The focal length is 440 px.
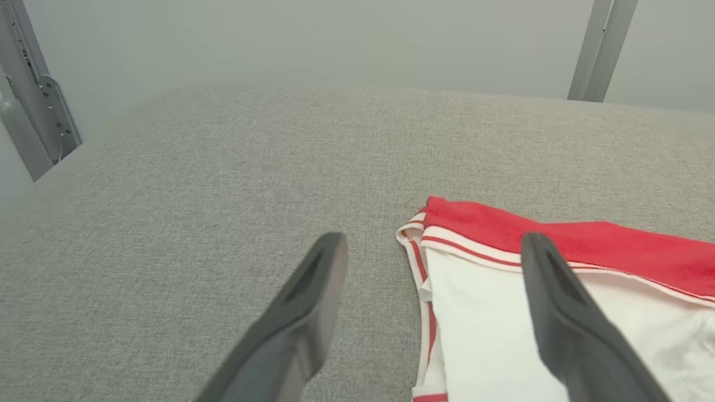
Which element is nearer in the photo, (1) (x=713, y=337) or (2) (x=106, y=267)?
(1) (x=713, y=337)

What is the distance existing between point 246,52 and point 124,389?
700mm

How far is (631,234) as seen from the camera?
0.845ft

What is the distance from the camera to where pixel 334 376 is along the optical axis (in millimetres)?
210

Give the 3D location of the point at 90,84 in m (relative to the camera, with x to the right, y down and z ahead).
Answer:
(-0.494, -0.217, 0.882)

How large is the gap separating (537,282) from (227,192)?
0.275 m

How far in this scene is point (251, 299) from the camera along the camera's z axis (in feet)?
0.808

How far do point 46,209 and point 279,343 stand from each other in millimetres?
329

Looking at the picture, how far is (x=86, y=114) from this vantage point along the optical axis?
3.025 ft

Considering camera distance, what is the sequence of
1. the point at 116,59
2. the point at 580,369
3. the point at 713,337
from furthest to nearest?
1. the point at 116,59
2. the point at 713,337
3. the point at 580,369

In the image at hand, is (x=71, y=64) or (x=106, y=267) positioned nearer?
(x=106, y=267)

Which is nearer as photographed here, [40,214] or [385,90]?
[40,214]

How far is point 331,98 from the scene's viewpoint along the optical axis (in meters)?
0.469

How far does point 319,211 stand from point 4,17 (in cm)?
78.6

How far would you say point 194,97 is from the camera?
49.5 centimetres

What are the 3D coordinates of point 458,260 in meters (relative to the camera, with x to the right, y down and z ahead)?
(0.057, 0.034, 0.238)

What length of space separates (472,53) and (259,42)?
376 millimetres

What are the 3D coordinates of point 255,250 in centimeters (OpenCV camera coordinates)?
(-6.1, 3.0, 27.6)

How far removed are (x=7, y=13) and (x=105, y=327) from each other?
0.797m

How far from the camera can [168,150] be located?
0.384 m

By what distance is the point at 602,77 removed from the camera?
0.753m

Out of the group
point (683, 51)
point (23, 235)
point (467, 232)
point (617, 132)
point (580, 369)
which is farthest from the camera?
point (683, 51)

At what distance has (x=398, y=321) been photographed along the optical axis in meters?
0.231
